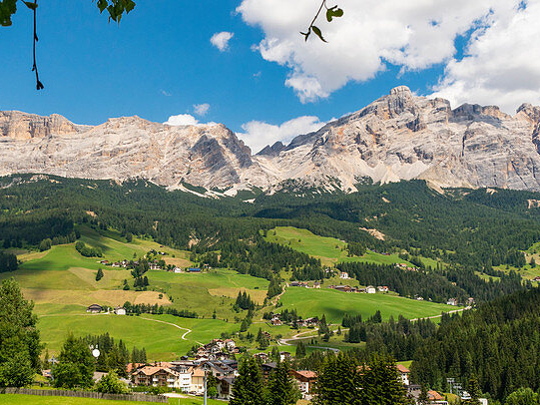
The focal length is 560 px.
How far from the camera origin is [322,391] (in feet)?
210

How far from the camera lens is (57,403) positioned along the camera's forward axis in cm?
5121

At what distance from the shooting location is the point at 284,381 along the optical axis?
72967 mm

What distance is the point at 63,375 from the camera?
2530 inches

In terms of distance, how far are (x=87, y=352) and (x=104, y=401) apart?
49.8 feet

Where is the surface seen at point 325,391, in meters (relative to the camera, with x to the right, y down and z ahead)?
(6.31, 22.01, 63.75)

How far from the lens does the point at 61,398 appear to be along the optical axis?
55086mm

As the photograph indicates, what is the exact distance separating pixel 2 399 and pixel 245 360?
33.1 m

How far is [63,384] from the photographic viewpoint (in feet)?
213

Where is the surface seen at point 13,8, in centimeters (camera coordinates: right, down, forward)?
(-143, -107, 308)

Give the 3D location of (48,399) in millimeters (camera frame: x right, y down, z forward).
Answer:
(-22458, 19950, 53584)

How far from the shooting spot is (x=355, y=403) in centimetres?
6143

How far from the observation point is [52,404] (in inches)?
1988

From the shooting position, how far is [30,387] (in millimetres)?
59689
